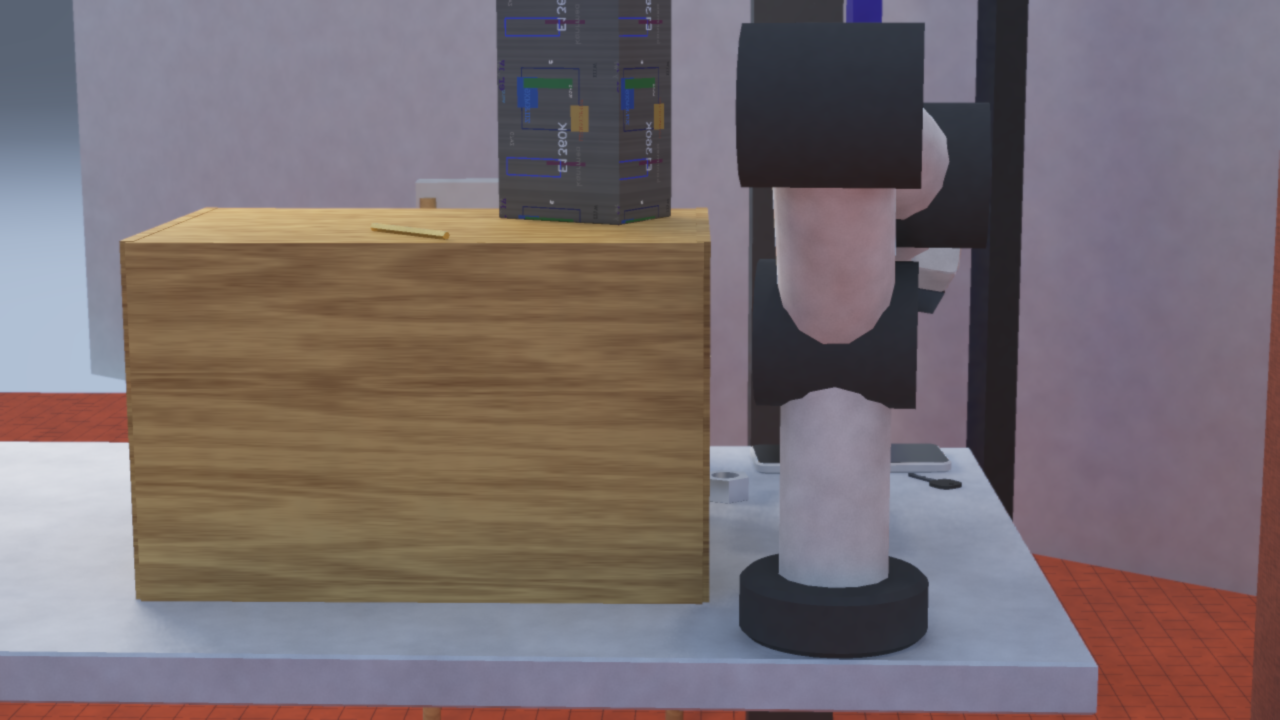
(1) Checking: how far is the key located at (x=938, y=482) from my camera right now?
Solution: 150 centimetres
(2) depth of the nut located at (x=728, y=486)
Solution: 144 centimetres
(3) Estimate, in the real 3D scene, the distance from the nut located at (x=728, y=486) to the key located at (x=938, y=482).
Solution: 17 centimetres
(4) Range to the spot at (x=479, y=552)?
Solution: 120 centimetres
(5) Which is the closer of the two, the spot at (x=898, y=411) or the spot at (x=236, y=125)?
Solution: The spot at (x=898, y=411)
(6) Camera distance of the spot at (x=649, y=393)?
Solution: 118 centimetres
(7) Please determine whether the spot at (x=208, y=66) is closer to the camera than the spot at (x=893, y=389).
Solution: No
